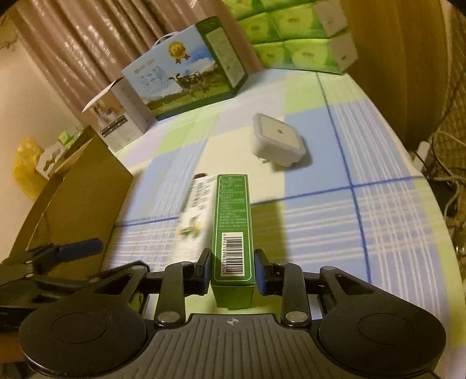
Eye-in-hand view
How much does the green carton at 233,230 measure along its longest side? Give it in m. That's around 0.105 m.
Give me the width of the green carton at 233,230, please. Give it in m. Probably around 0.026 m.
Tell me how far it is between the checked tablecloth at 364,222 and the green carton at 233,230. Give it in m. That's roughly 0.130 m.
